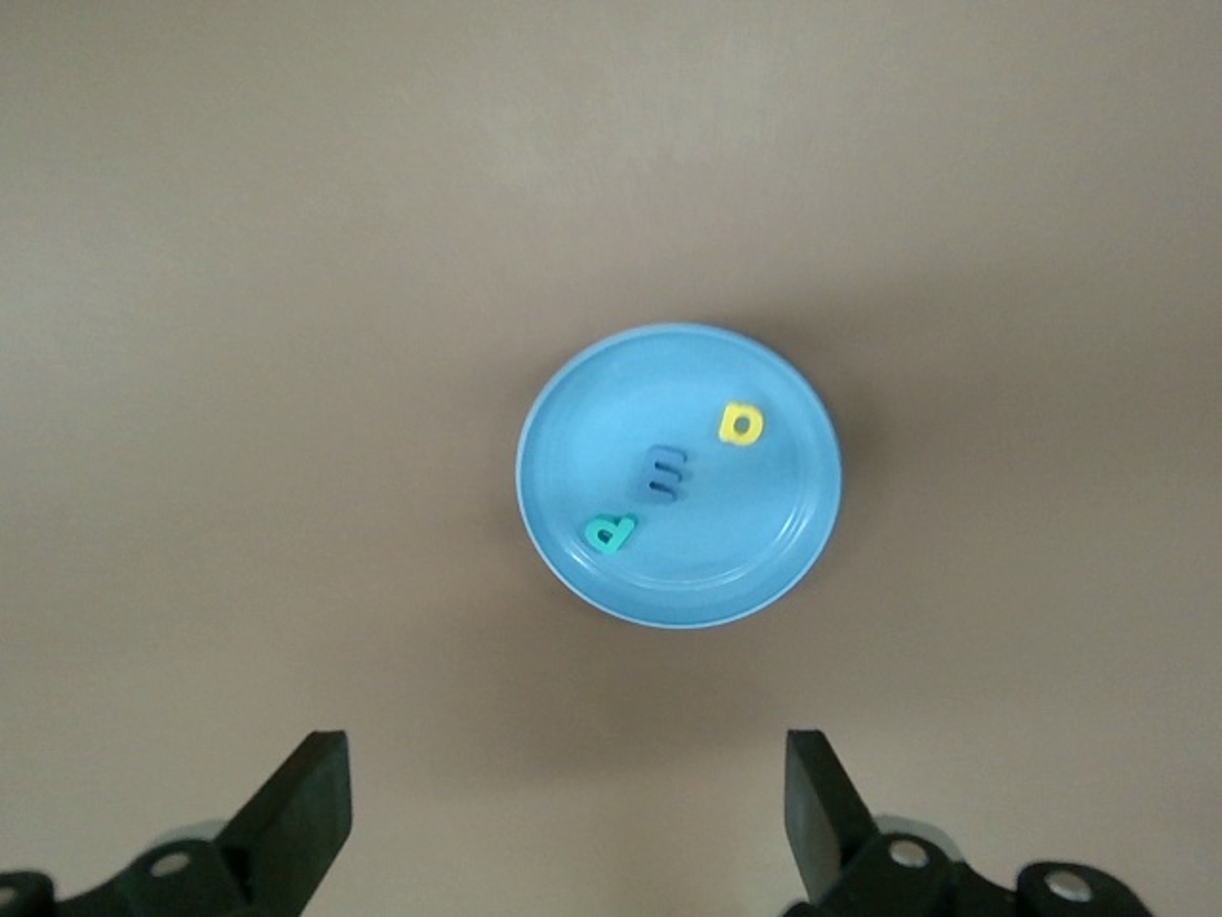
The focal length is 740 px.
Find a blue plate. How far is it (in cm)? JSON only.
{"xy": [680, 457], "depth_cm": 45.8}
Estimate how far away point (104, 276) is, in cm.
46.5
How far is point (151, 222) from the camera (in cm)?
45.1
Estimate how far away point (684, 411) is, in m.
0.453
